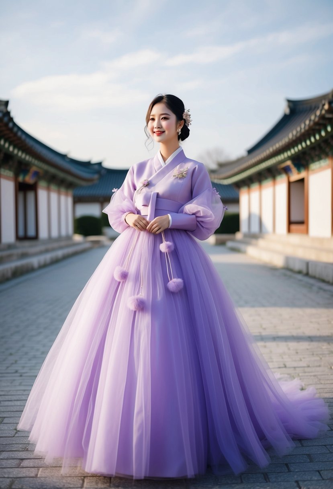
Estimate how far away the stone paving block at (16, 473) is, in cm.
233.2
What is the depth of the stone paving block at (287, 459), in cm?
244.1
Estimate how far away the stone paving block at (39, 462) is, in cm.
243.8
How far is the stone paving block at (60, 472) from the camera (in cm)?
234.6
